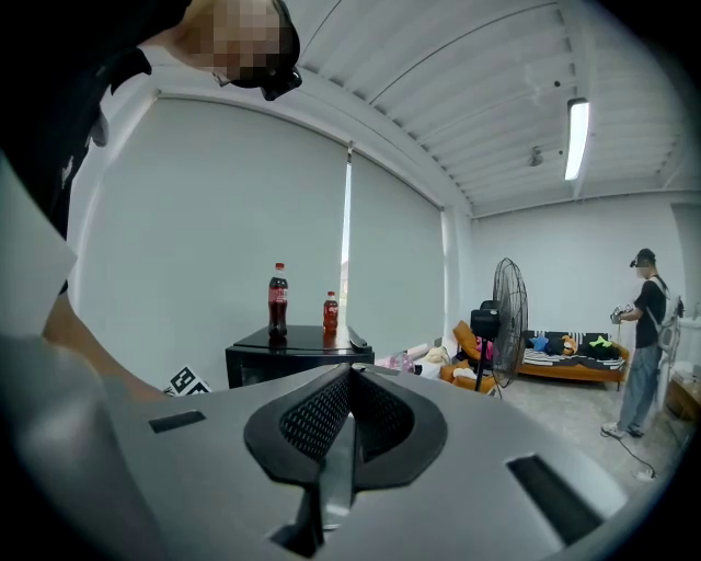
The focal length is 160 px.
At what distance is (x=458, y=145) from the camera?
4.411 ft

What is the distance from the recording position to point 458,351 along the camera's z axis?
6.175 feet

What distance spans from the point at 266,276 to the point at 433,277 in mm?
1847

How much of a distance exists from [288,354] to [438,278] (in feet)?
7.024

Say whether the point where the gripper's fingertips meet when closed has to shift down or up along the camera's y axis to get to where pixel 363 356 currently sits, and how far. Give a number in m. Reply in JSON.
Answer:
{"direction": "down", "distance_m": 0.131}

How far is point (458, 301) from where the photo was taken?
201.0 cm

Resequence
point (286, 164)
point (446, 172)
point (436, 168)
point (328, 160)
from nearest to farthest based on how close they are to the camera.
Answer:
1. point (286, 164)
2. point (328, 160)
3. point (436, 168)
4. point (446, 172)

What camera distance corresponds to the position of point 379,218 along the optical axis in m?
1.428

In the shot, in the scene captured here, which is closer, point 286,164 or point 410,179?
point 286,164

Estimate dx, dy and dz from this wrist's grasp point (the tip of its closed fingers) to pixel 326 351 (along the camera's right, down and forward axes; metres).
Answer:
(-0.060, 0.125, 0.298)

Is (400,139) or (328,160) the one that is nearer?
(328,160)

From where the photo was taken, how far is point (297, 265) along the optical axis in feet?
3.270

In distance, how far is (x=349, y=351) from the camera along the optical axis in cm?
41.3

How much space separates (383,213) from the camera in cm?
146.7

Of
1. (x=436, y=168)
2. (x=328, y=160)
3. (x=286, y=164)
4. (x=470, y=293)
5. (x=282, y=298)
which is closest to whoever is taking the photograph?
(x=282, y=298)

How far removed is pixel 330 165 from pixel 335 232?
56.1 centimetres

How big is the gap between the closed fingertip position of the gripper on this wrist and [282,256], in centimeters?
95.5

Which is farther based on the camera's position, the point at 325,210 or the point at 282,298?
the point at 325,210

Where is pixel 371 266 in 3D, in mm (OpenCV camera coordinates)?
(156, -128, 1356)

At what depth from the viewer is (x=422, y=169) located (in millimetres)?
1606

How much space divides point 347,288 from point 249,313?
675mm

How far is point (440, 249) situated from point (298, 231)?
1950 millimetres

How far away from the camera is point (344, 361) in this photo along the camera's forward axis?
37.8 cm

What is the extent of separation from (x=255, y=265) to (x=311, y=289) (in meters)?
0.371

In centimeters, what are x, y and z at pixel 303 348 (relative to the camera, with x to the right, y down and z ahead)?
(-13.0, 17.7, 41.0)

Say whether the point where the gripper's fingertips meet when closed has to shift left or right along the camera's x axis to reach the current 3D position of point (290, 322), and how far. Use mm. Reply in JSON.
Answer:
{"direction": "left", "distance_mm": 374}

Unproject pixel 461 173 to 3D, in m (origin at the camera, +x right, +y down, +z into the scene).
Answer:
(1.506, -1.509, 1.802)
